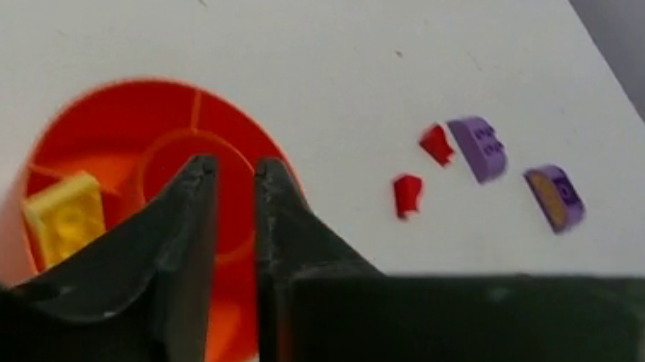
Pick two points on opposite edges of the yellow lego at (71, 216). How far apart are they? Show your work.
Real size ≈ 3.4 cm
Edges: (33, 235), (102, 201)
Size in pixels = √((102 - 33)² + (235 - 201)²) = 77 px
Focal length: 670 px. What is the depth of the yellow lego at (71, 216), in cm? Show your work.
Distance from the camera = focal length · real size / size in pixels = 670 · 3.4 / 77 = 29.6 cm
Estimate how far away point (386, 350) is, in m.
0.03
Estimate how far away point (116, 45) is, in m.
0.47
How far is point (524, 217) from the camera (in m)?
0.60
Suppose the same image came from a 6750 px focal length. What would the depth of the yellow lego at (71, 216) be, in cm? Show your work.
Distance from the camera = focal length · real size / size in pixels = 6750 · 3.4 / 77 = 298.1 cm
